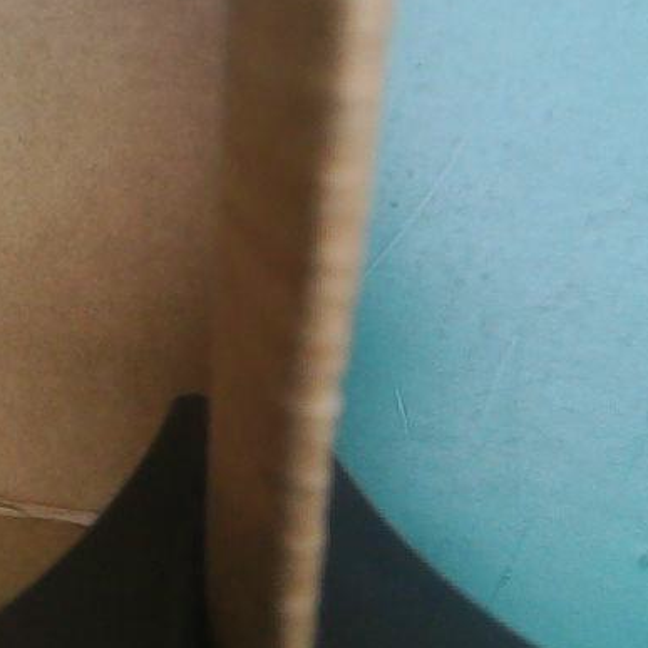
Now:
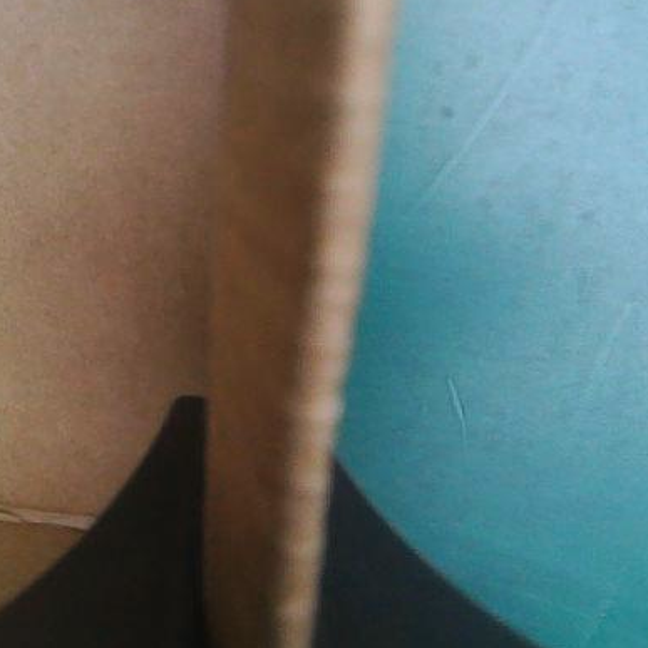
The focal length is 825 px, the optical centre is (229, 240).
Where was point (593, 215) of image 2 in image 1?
[488, 276]
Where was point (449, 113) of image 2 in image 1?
[395, 205]
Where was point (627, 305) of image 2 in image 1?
[512, 339]
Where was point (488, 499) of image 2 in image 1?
[421, 479]
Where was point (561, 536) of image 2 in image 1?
[473, 509]
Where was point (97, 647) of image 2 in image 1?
on the gripper
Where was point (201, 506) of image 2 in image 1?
on the gripper
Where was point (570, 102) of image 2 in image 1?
[471, 202]
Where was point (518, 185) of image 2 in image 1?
[440, 253]
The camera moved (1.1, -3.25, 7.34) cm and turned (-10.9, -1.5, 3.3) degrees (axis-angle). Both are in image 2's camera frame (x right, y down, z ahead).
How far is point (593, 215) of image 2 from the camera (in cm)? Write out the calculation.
Same point in image 1: (488, 276)
Lens distortion: small
With the camera's turn undone = (488, 276) rotated by (10.9, 1.5, -3.3) degrees = (512, 102)
Shift in y = 102 - 215 = -113 px
Pixels from centre = 102 - 240 = -138 px
Depth = (focal length * move down - pixels from centre * move ahead) / shift = (825 * (-3.25) - (-138) * 7.34) / (-113) = (-2681.25 - (-1012.92)) / (-113) = -1668.33 / (-113) = 14.8 cm
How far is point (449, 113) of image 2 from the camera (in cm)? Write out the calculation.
Same point in image 1: (395, 205)
Lens distortion: small
With the camera's turn undone = (395, 205) rotated by (10.9, 1.5, -3.3) degrees = (416, 33)
Shift in y = 33 - 113 = -80 px
Pixels from centre = 33 - 240 = -207 px
Depth = (focal length * move down - pixels from centre * move ahead) / shift = (825 * (-3.25) - (-207) * 7.34) / (-80) = (-2681.25 - (-1519.38)) / (-80) = -1161.87 / (-80) = 14.5 cm
